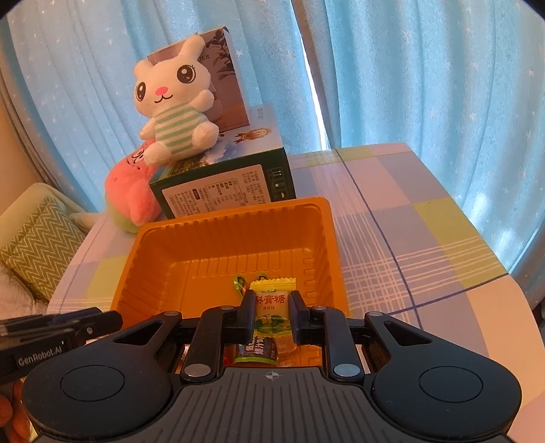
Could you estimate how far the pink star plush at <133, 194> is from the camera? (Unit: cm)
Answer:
It's about 40.2 cm away.
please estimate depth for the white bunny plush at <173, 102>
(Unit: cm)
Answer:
Looks like 29.3 cm.
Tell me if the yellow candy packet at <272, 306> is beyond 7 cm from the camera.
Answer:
Yes.
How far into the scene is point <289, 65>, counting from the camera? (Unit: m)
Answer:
Close to 0.441 m.
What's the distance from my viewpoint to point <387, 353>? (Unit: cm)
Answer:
6.3 cm or so.
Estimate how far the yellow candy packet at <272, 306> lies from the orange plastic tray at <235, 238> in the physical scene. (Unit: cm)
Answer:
22.0 cm or so.
